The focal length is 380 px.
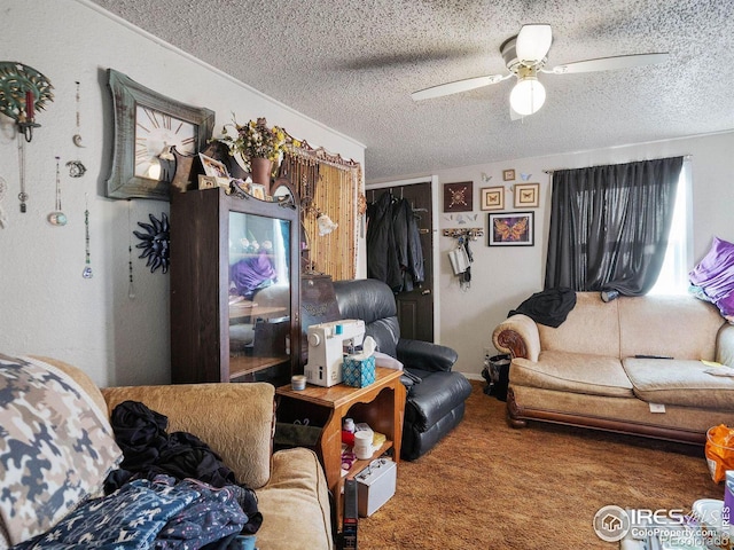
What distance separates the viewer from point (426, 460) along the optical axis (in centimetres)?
225

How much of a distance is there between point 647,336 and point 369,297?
7.52 ft

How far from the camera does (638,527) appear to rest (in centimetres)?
140

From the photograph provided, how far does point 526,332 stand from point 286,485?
224 centimetres

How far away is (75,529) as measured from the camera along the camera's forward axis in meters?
0.79

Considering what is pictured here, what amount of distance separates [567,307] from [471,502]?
2.05 metres

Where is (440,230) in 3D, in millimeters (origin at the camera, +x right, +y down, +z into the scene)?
(811, -484, 4121)

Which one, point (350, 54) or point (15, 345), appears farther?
point (350, 54)

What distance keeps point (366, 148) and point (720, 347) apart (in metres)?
3.12

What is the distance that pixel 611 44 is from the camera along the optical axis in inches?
66.9

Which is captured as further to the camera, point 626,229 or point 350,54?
point 626,229

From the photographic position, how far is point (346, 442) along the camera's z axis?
194 cm

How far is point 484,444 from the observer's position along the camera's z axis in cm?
247

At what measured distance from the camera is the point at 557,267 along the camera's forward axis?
11.6ft

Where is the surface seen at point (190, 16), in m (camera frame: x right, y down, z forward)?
(-0.71, -1.04, 1.51)

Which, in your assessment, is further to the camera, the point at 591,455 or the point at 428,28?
the point at 591,455

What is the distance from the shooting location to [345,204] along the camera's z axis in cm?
301

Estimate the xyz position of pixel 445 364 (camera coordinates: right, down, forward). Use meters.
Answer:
(0.57, 0.66, 2.74)

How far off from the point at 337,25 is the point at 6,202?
1.37 metres

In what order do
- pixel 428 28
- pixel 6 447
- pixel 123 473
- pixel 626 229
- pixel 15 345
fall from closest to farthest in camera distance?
pixel 6 447
pixel 123 473
pixel 15 345
pixel 428 28
pixel 626 229

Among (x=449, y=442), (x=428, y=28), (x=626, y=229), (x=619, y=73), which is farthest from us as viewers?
(x=626, y=229)

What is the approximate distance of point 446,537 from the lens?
160 cm

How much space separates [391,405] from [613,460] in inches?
56.7
